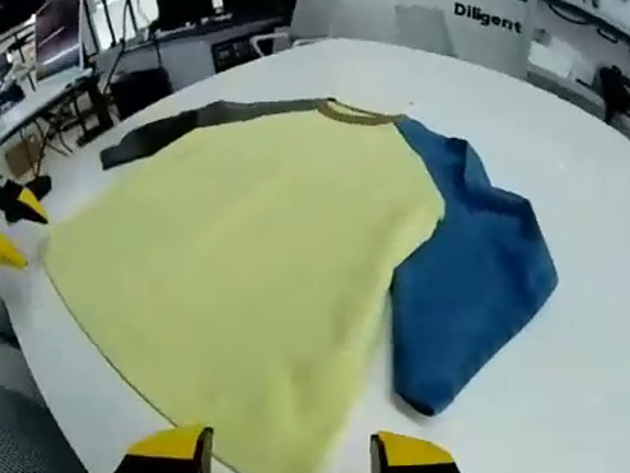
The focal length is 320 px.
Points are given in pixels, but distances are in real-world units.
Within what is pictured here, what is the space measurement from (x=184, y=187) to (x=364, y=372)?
9.96 inches

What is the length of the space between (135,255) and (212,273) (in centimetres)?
8.2

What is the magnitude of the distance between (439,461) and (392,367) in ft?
0.335

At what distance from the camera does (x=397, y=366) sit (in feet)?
0.561

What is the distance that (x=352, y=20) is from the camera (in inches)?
82.05

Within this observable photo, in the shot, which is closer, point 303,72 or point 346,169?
point 346,169

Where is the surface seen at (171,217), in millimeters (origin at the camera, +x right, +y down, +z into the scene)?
(-132, -21, 277)

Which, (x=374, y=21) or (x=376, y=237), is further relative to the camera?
(x=374, y=21)

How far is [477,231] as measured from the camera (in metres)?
0.250

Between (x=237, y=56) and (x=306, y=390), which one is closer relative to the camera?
(x=306, y=390)

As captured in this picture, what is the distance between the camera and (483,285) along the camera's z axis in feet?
0.689

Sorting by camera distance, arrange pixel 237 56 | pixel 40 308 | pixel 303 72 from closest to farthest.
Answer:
pixel 40 308 < pixel 303 72 < pixel 237 56

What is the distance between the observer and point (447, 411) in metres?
0.151

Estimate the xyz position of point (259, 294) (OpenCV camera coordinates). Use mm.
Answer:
(-37, 39, 211)

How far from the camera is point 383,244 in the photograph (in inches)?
9.54

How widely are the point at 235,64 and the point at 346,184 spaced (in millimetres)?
2115

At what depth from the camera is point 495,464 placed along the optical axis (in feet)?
0.407

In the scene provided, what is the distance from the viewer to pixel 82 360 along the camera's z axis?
0.575ft

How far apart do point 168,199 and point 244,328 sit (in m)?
0.177

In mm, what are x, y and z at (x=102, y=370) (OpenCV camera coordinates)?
(-146, 88, 170)

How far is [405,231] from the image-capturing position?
0.828ft

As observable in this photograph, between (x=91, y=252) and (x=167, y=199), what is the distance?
0.308 ft

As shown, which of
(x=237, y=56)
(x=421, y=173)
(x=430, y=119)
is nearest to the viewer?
(x=421, y=173)
